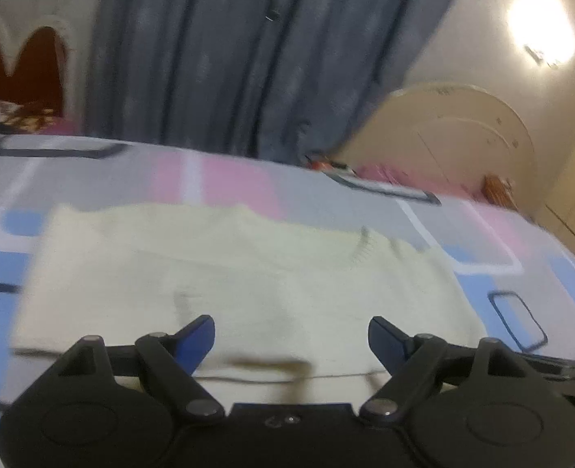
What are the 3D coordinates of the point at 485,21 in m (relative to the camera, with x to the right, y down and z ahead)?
(0.996, -1.100, 0.989)

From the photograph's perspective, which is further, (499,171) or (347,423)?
(499,171)

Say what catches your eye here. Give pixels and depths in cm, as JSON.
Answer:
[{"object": "bed", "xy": [97, 176], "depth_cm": 29.4}, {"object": "cream knitted sweater", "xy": [260, 290], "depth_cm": 23.5}]

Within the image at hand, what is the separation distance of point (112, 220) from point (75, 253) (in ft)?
0.177

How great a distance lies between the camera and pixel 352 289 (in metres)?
0.267

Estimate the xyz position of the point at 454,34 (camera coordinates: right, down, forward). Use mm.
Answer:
(790, -967, 1042)

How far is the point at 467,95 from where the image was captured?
122.5 centimetres

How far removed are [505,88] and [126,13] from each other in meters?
1.878

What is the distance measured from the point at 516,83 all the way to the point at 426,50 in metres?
0.701

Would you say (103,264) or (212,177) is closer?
(103,264)

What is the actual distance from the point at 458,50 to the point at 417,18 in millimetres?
347

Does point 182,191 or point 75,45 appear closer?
point 182,191

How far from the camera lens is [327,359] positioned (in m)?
0.201

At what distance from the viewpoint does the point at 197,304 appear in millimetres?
206

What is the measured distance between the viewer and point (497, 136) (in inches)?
53.87

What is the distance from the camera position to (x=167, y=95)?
1.005m

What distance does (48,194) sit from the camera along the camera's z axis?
0.806 ft

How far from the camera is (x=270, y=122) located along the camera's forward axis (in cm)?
113.0
